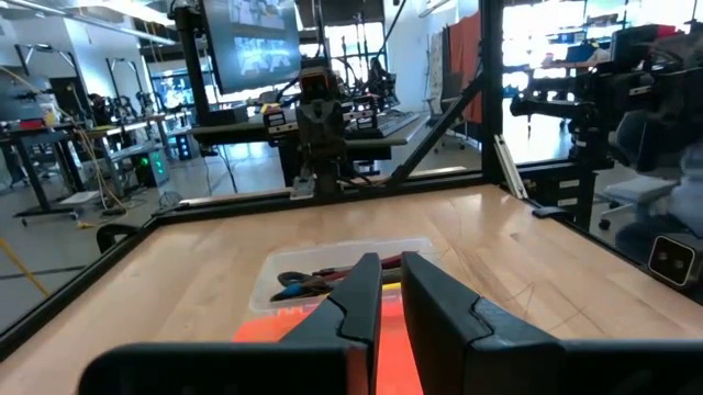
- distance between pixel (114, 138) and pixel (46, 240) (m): 1.29
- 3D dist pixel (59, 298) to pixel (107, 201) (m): 3.69
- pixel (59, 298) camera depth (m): 0.47
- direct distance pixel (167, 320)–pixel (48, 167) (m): 4.62
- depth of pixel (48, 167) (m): 3.81
